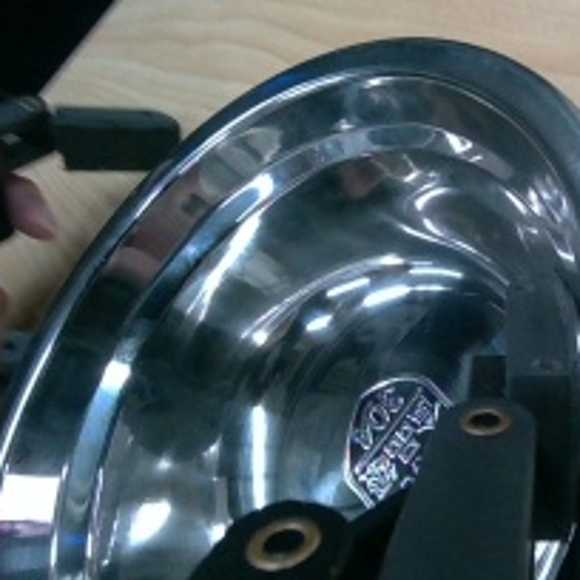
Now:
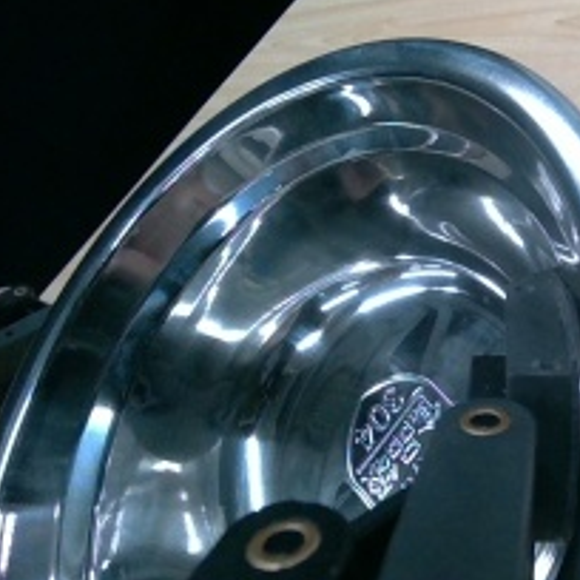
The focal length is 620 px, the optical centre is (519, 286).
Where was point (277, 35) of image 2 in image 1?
out of view
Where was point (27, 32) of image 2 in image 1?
out of view
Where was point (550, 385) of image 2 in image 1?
on the gripper
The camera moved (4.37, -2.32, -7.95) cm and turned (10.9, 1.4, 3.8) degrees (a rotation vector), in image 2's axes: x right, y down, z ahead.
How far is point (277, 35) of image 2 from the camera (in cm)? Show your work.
Match in image 1: out of view, so can't triangulate
Depth by eye ≈ 53.2 cm
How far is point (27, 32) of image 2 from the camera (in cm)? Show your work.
Match in image 1: out of view, so can't triangulate
Depth by eye ≈ 64.7 cm
